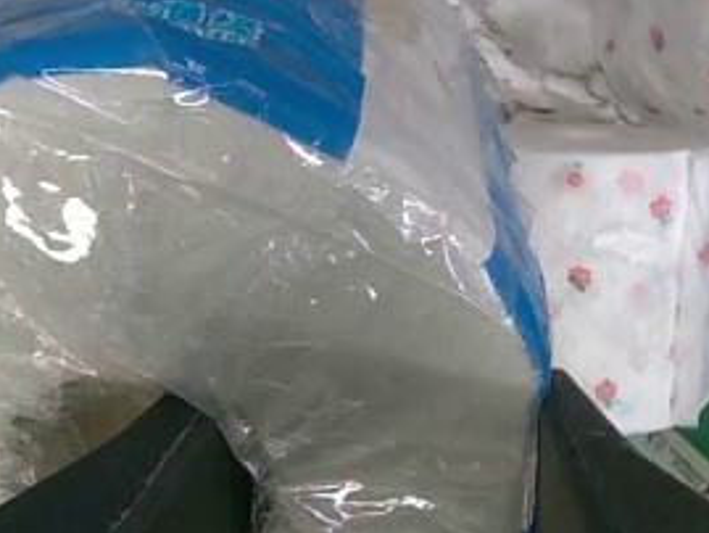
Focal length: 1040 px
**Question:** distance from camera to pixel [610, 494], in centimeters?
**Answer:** 9.5 cm.

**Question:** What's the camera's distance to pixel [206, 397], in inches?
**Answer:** 4.9 in.

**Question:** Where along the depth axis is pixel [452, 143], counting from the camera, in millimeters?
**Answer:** 127 mm.

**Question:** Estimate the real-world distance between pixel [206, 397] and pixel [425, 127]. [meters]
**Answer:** 0.041 m.

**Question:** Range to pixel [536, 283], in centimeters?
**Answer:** 13.0 cm.

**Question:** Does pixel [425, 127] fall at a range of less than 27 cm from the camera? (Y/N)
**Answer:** Y.

